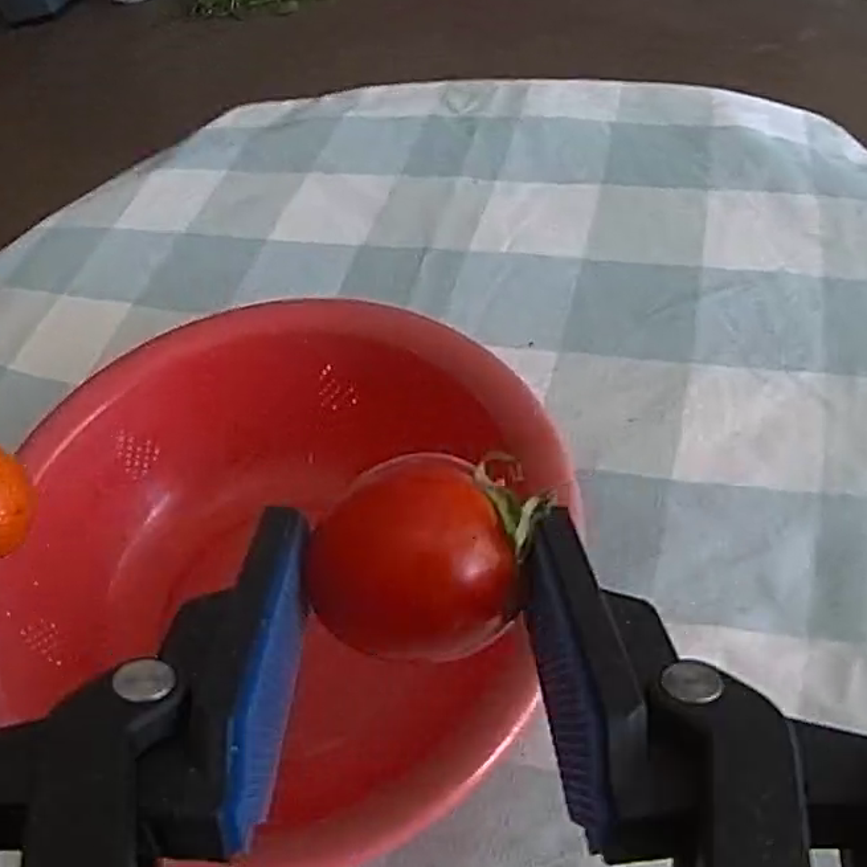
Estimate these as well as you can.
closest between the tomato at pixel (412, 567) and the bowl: tomato
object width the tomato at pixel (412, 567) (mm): 30
